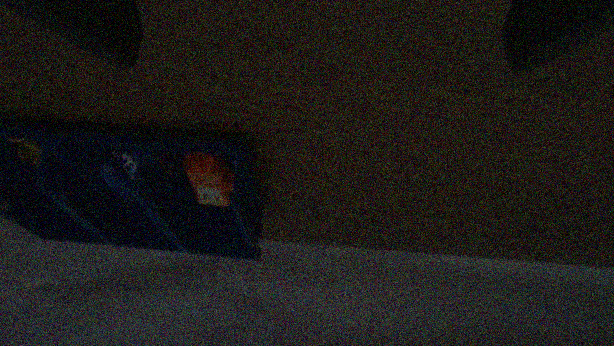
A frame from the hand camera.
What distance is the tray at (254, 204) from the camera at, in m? About 0.458 meters
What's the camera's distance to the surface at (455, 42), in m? About 0.279 meters
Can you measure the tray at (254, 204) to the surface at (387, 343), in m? About 0.283 meters
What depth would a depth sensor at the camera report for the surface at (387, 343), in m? About 0.529 meters
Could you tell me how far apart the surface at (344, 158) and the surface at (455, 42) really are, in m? About 0.178 meters
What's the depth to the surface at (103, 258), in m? About 0.633 meters
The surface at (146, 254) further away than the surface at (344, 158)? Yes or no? Yes
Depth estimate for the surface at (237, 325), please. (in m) About 0.550 meters
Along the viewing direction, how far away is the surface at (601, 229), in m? About 0.470 meters
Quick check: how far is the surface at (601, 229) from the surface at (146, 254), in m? About 0.676 meters
